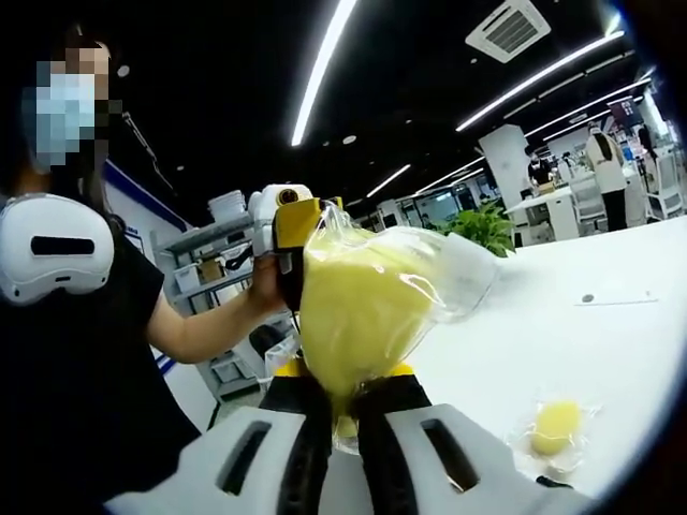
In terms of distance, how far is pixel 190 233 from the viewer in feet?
6.19

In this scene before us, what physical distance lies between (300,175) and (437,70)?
3.18m

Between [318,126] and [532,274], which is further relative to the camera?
[318,126]

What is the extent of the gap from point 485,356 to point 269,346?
51.07 inches

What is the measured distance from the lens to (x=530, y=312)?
453mm

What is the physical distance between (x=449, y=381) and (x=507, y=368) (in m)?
0.13

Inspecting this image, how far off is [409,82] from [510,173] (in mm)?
3874

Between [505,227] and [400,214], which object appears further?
[400,214]

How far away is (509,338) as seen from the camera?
419 millimetres

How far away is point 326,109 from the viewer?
2619 millimetres

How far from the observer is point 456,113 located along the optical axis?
335.0 cm

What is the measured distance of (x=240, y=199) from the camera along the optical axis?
232.6cm

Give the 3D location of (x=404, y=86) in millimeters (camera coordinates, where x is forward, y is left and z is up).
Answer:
(2446, -819, 2328)

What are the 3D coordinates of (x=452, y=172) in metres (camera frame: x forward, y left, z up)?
(5.321, -2.874, 2.182)

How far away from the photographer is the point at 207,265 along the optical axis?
199.9 cm

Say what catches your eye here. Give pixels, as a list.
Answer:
- white bench (634, 322)
- bagged yellow block (360, 306)

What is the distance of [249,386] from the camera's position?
2.12 metres
